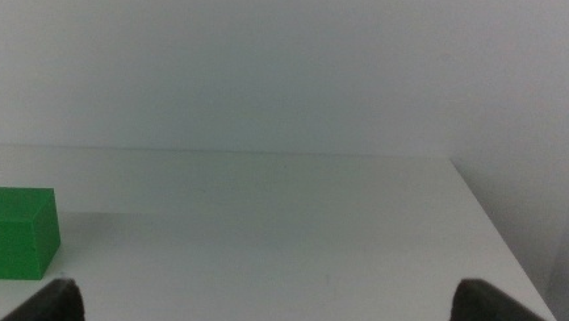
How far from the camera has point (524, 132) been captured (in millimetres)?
668

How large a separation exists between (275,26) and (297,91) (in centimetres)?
7.2

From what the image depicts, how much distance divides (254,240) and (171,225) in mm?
74

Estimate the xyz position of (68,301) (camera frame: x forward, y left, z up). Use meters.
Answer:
(0.103, 0.038, -0.025)

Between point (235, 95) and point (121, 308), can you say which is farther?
point (235, 95)

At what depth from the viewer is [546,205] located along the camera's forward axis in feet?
2.320

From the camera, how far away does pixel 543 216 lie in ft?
2.339

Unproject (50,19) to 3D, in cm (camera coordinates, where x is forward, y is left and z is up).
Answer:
(57.2, 23.1, 14.0)

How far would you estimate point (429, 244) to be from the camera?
50.7 centimetres

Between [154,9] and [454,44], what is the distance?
0.303 meters

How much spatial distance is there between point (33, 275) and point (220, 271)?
13.8 cm

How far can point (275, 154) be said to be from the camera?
0.658 metres

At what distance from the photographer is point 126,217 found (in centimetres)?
51.0

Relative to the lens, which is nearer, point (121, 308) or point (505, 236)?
point (121, 308)

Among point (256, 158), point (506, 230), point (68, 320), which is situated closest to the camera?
point (68, 320)

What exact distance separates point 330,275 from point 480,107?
0.979 ft

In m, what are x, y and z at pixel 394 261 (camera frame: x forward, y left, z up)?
(0.479, -0.086, -0.079)

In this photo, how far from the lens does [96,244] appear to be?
0.470 meters

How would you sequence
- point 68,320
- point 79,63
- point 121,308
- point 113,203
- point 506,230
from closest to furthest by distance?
1. point 68,320
2. point 121,308
3. point 113,203
4. point 79,63
5. point 506,230

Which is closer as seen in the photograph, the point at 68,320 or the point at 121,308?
the point at 68,320

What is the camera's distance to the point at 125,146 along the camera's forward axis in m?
0.642

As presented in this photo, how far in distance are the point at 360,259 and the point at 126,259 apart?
184 mm

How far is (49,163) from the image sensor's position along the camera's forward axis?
1.956 feet
